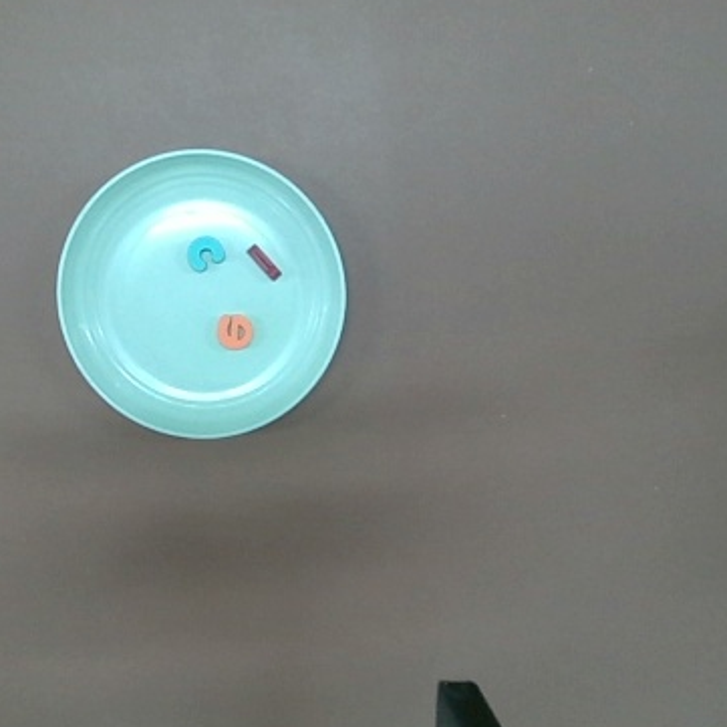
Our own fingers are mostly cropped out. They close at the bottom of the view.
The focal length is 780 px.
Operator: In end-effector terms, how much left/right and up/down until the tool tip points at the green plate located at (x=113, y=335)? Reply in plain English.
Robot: Depth aside, aligning with the green plate needs a move of 92 mm to the left and 76 mm up.
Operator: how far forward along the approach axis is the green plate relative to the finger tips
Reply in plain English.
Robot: For the fingertips to be even with the green plate, the arm must advance 397 mm.
